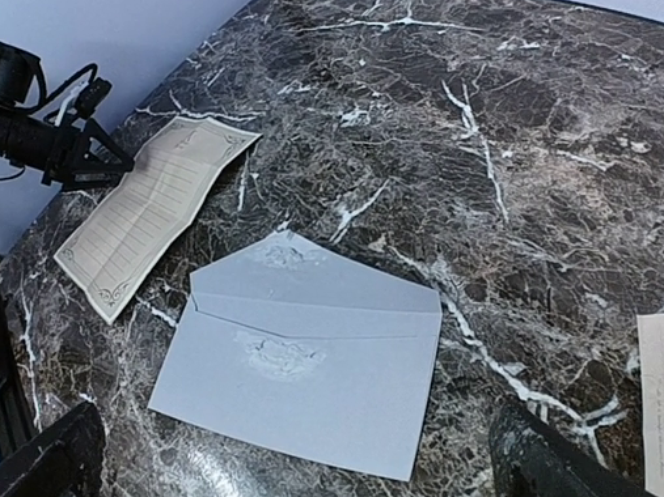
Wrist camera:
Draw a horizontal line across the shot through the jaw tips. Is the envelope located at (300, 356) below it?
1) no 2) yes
1

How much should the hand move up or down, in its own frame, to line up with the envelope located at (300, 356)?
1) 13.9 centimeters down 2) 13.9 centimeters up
1

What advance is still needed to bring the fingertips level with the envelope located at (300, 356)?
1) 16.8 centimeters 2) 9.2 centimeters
1

